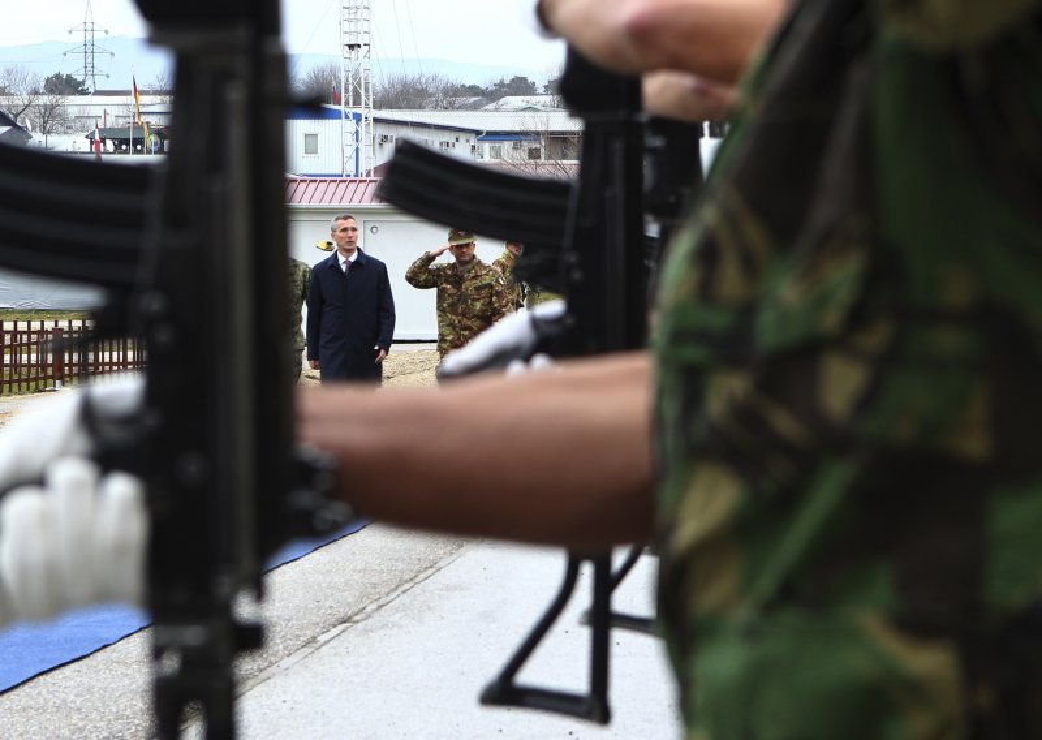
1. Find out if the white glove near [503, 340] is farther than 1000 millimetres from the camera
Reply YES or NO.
YES
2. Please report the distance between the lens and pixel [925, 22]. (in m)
That's 2.04 metres.
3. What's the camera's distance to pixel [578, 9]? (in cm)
Its depth is about 284 centimetres.
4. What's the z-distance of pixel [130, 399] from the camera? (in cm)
About 233 centimetres.
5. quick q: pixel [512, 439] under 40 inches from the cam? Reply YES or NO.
NO
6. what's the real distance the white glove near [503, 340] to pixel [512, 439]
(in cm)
Straight line: 65 centimetres.
